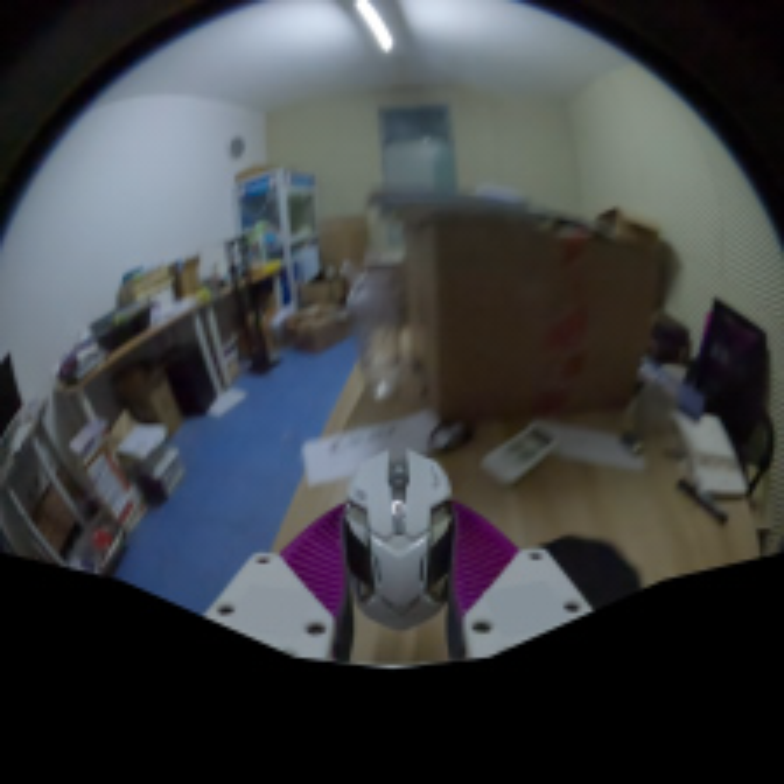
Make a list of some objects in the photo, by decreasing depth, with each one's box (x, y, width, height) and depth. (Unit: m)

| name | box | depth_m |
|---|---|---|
| large cardboard box | [301, 276, 45, 32] | 2.952 |
| large cardboard box | [318, 214, 50, 56] | 2.861 |
| large cardboard box | [284, 304, 66, 50] | 2.546 |
| white paper sheet | [210, 388, 35, 28] | 2.048 |
| large cardboard box | [172, 256, 31, 45] | 1.847 |
| large cardboard box | [116, 364, 66, 74] | 1.479 |
| white paper sheet | [119, 424, 49, 38] | 1.166 |
| white paper sheet | [301, 410, 137, 76] | 0.437 |
| white calculator | [483, 424, 73, 62] | 0.405 |
| white paper sheet | [542, 420, 102, 52] | 0.396 |
| large cardboard box | [406, 210, 256, 210] | 0.391 |

